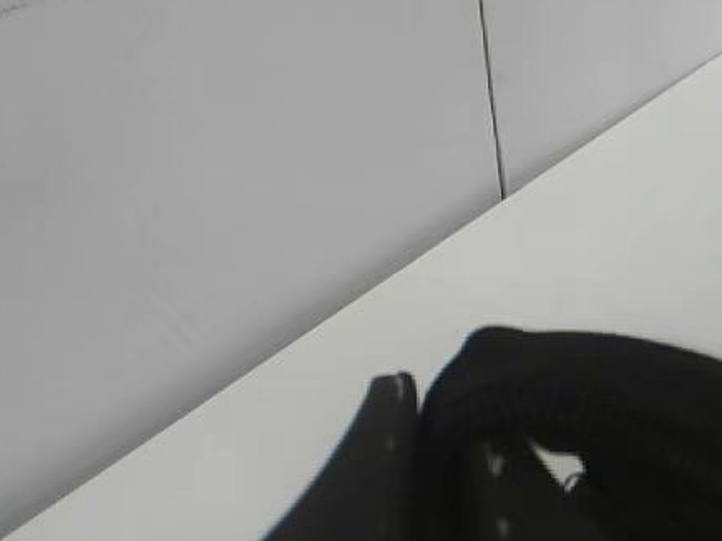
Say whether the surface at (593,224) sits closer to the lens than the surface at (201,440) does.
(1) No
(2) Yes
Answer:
1
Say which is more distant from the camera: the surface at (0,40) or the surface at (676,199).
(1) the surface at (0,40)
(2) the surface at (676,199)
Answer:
2
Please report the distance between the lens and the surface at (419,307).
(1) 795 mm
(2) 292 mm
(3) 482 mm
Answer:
3
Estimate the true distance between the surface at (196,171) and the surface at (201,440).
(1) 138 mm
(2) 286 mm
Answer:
1
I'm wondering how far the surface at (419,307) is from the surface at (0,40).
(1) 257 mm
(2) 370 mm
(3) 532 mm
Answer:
1
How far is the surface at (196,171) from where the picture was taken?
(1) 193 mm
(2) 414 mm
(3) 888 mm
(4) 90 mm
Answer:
2
